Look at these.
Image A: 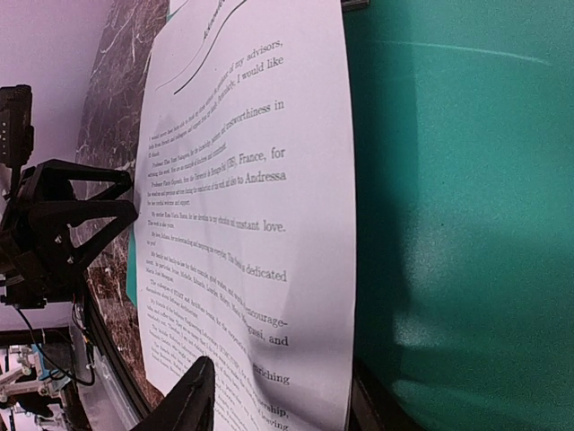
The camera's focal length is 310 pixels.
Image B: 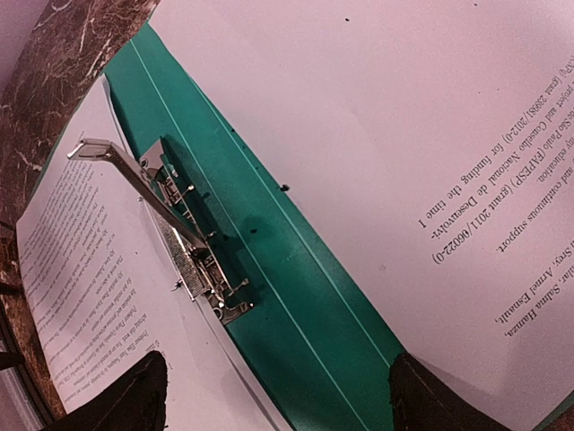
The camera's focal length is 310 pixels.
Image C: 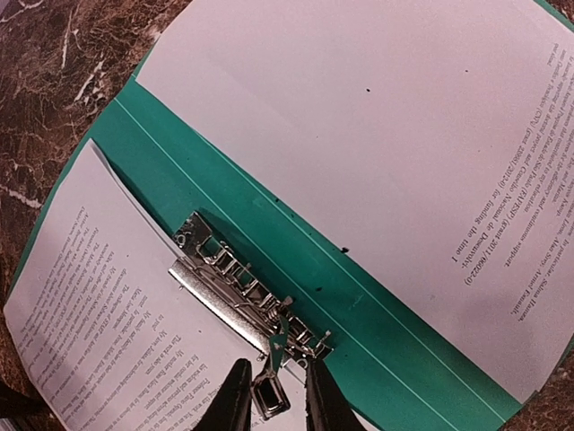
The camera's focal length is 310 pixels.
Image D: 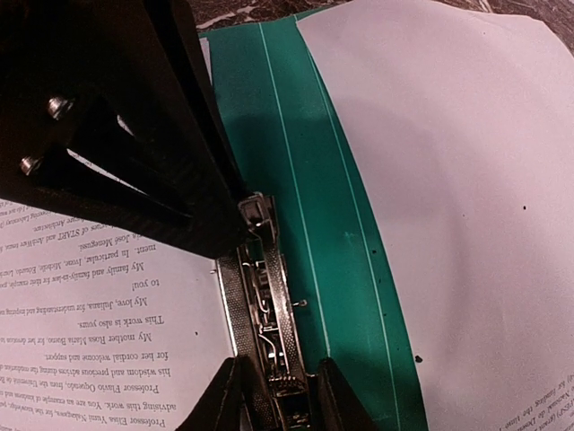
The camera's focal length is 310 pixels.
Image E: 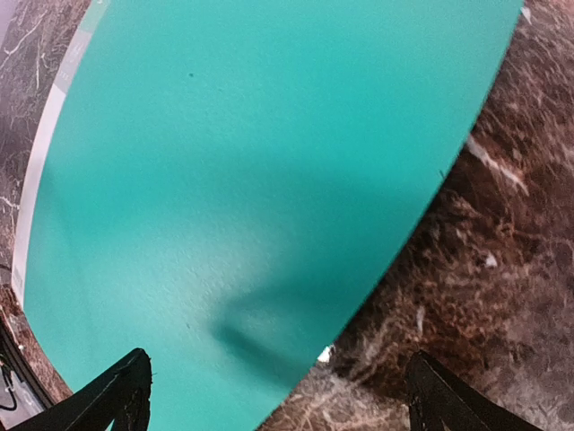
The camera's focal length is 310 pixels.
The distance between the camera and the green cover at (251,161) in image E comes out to 10.3 centimetres.
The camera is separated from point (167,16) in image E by 11.7 centimetres.
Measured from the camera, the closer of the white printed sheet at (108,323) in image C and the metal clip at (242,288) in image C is the metal clip.
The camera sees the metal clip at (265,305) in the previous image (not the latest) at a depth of 9.6 centimetres.
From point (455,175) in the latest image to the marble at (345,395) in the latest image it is 9.1 centimetres.
